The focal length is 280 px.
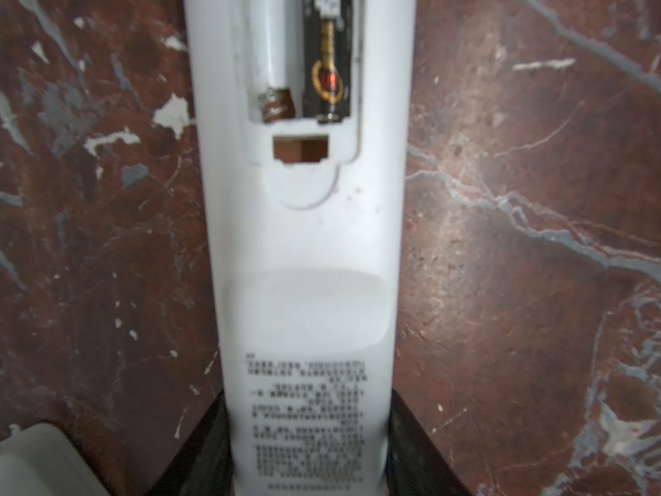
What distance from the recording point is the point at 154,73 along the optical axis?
7.2 centimetres

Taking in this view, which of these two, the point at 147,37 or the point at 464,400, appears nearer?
the point at 147,37

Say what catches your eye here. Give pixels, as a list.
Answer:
- white remote control (304,266)

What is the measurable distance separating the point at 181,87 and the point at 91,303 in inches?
2.80

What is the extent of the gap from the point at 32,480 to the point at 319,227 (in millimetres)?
126

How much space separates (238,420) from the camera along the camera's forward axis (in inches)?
2.98

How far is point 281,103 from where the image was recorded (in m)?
0.061

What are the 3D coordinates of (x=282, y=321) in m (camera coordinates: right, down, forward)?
(-0.012, 0.017, 0.068)

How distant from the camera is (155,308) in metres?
0.088

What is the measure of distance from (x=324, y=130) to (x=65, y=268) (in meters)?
0.092

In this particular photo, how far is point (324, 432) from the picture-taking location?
0.077 m

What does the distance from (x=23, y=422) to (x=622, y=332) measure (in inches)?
8.34

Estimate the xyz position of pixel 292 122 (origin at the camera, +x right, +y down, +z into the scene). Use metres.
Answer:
(-0.009, -0.026, 0.061)

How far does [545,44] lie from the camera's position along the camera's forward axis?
75 mm

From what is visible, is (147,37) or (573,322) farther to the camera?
(573,322)

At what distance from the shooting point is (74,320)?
88 mm

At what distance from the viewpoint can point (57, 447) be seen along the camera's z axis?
0.094 metres
